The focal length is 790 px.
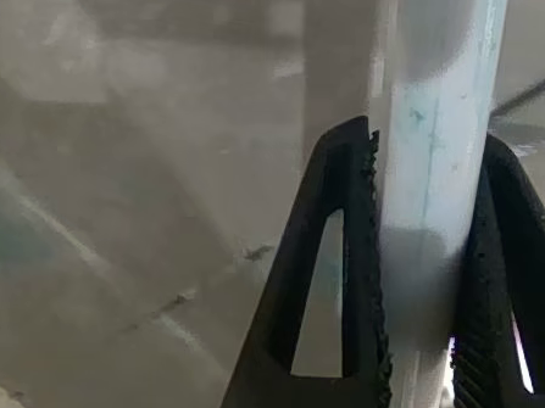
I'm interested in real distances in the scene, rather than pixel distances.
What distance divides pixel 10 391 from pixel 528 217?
134 mm

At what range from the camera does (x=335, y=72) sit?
5.57 inches

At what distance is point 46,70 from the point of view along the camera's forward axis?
14.7cm

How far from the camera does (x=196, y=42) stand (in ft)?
0.464

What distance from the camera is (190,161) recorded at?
15.3 cm

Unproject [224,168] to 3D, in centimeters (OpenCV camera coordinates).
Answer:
(-0.9, -0.7, 15.3)

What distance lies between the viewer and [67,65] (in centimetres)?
14.6

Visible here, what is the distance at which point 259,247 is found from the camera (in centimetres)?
16.1

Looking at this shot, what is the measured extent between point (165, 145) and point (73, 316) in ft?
0.156

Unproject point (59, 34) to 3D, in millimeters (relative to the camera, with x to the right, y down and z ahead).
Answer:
(-38, -31, 143)

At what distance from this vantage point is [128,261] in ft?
0.542

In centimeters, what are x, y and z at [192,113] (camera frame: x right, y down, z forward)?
(-1.5, -1.7, 14.8)

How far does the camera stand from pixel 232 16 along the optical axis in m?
0.139

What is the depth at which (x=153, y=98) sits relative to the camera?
0.147m
